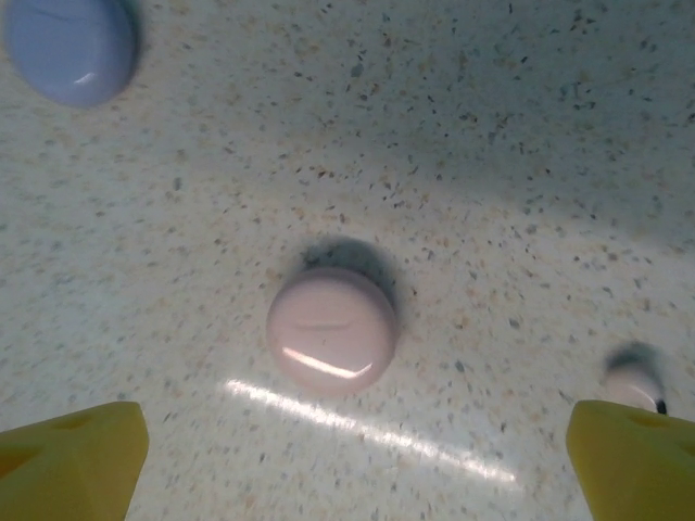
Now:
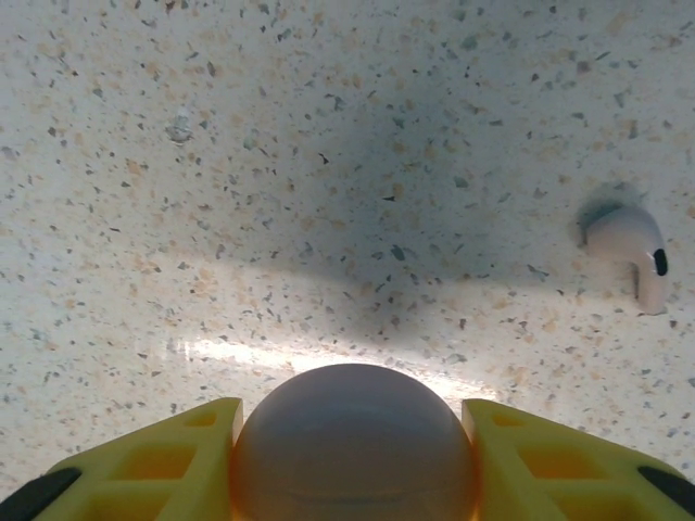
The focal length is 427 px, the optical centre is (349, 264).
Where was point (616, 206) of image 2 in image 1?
[630, 357]
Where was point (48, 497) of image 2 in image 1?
on the gripper
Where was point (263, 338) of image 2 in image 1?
[347, 412]
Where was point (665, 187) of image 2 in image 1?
[669, 349]
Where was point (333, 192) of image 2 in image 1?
[419, 315]
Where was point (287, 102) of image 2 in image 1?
[395, 249]
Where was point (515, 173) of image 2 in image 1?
[556, 322]
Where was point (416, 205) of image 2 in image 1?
[479, 334]
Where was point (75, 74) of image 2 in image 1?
[248, 207]
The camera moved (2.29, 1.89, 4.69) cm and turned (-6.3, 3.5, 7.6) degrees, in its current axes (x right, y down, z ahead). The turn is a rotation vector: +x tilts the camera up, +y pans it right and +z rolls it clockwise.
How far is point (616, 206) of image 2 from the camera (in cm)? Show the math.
In image 1: (630, 357)
Lens distortion: small
With the camera's turn undone = (630, 357) rotated by (6.3, -3.5, -7.6) degrees = (597, 272)
Shift in y = 272 - 206 = 66 px
Pixels from centre = 272 - 264 = 8 px
Depth = (focal length * move down - pixels from centre * move ahead) / shift = (427 * 1.89 - 8 * 4.69) / 66 = (807.03 - 37.52) / 66 = 769.51 / 66 = 11.7 cm
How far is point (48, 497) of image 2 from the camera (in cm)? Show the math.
In image 1: it moves with the camera, so can't triangulate
Depth ~ 5.7 cm
